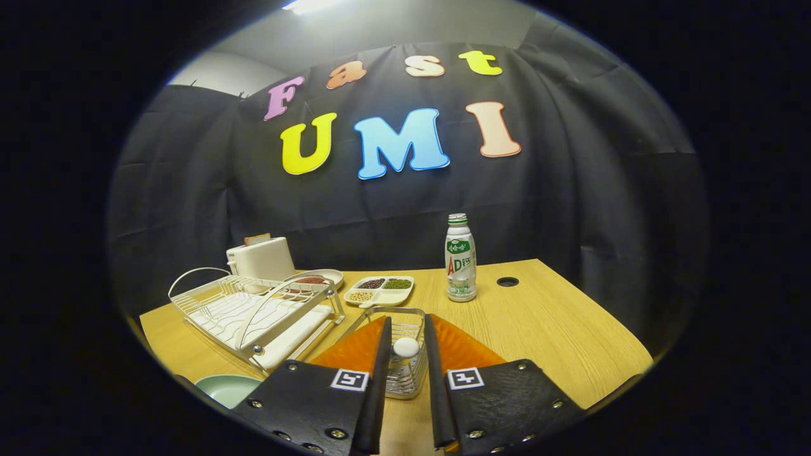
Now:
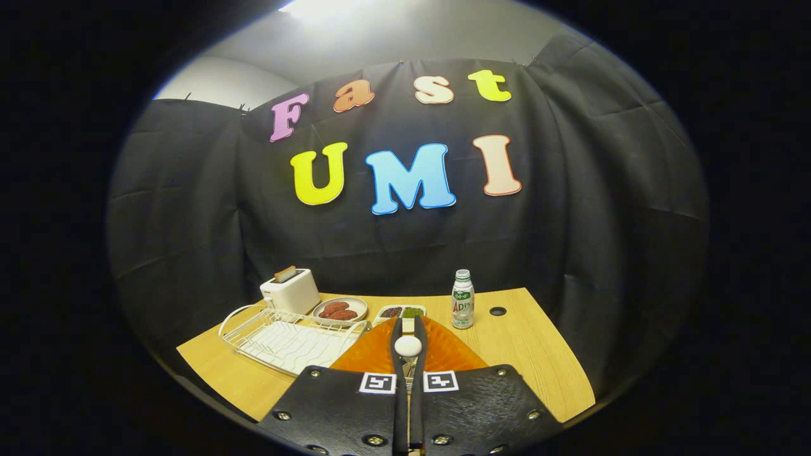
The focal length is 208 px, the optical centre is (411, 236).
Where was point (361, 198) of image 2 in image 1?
[348, 164]
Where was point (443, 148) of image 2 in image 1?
[435, 112]
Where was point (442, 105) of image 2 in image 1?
[433, 78]
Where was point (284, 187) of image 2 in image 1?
[271, 160]
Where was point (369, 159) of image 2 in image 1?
[357, 126]
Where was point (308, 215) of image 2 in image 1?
[293, 186]
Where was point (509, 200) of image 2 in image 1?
[508, 162]
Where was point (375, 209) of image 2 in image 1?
[361, 173]
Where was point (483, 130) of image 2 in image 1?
[475, 98]
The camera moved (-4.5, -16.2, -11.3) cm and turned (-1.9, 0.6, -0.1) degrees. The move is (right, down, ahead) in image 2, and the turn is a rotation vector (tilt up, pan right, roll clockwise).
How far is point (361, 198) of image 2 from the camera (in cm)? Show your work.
Same point in image 1: (348, 164)
Lens distortion: too large to triangulate
Estimated depth ≈ 82.6 cm
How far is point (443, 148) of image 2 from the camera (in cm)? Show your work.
Same point in image 1: (435, 112)
Lens distortion: too large to triangulate
Estimated depth ≈ 76.0 cm
